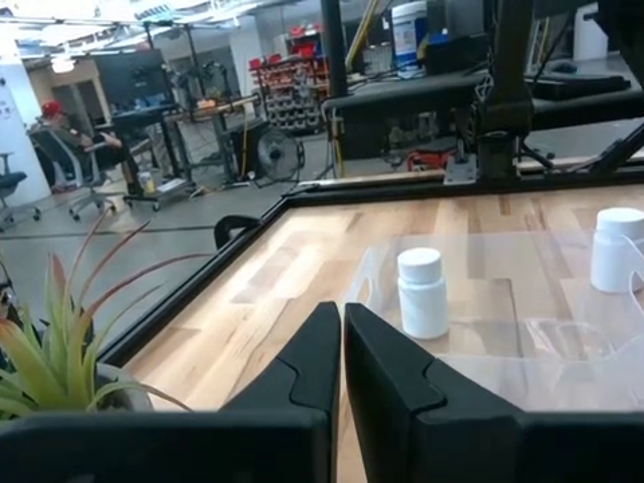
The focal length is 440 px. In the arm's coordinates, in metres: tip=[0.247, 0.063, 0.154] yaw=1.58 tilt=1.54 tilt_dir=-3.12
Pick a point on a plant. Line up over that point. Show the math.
Plant: pixel (48, 384)
Going straight down, the gripper lands: below the picture
Gap right in the picture ≈ -0.101 m
Gap up in the picture ≈ 0.021 m
Picture right, in the arm's axes = (cos(yaw), sin(yaw)) = (cos(1.58), sin(1.58)) = (-0.009, 1.000)
Picture up, in the arm's axes = (-sin(yaw), cos(yaw)) = (-1.000, -0.009)
Move = gap right × picture right + gap up × picture up = -0.101 × (-0.009, 1.000) + 0.021 × (-1.000, -0.009) = (-0.020, -0.101) m
Target = tip + move = (0.247, 0.063) + (-0.020, -0.101) = (0.227, -0.038) m
Length of the move = √((-0.020)² + (-0.101)²) = 0.103 m
Already lined up (within 0.02 m)? 0.103 ≥ 0.02, so no
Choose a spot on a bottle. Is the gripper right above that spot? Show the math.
Bottle: pixel (421, 281)
Going straight down, the gripper lands: below the picture
Gap right in the picture ≈ 0.066 m
Gap up in the picture ≈ 0.221 m
Picture right, in the arm's axes = (cos(yaw), sin(yaw)) = (cos(1.58), sin(1.58)) = (-0.009, 1.000)
Picture up, in the arm's axes = (-sin(yaw), cos(yaw)) = (-1.000, -0.009)
Move = gap right × picture right + gap up × picture up = 0.066 × (-0.009, 1.000) + 0.221 × (-1.000, -0.009) = (-0.222, 0.064) m
Target = tip + move = (0.247, 0.063) + (-0.222, 0.064) = (0.025, 0.127) m
Length of the move = √((-0.222)² + 0.064²) = 0.231 m
Lined up (within 0.02 m)? 0.231 ≥ 0.02, so no
